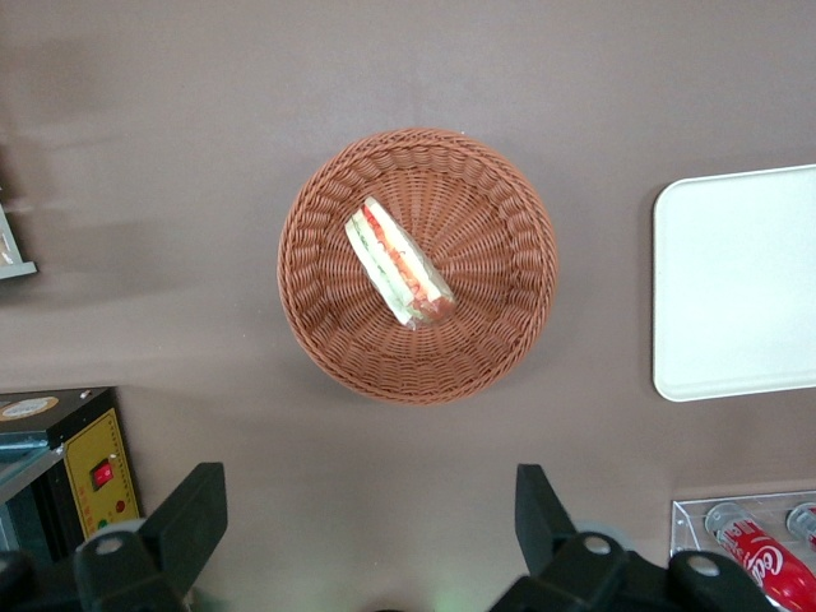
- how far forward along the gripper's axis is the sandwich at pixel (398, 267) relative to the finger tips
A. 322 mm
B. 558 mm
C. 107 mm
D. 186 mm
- A.
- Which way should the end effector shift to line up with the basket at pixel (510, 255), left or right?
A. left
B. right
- B.
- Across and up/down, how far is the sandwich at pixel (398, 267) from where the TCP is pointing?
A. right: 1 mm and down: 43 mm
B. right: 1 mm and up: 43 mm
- B.
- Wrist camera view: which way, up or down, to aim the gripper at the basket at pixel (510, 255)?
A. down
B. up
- B.
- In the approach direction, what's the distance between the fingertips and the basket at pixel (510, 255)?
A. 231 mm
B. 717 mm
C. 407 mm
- C.
